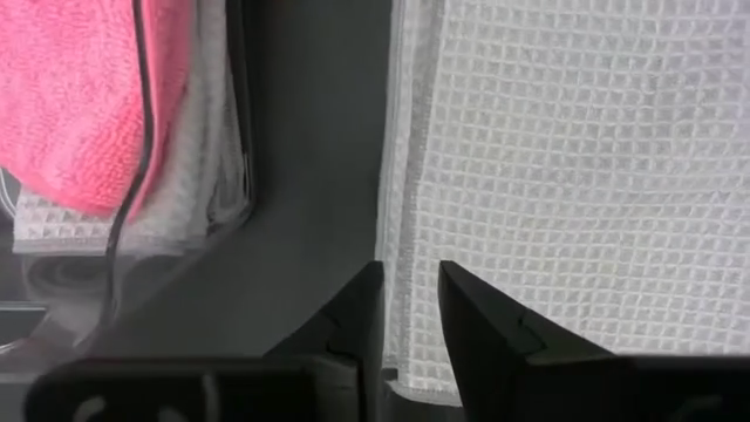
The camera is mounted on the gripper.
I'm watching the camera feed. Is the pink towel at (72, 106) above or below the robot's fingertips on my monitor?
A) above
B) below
A
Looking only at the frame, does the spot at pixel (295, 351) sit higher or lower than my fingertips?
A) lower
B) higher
A
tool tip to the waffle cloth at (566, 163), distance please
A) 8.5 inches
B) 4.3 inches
B
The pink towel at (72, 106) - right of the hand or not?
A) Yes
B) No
B
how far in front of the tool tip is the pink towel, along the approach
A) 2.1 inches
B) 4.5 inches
A
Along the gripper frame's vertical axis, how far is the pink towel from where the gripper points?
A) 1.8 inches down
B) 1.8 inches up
B
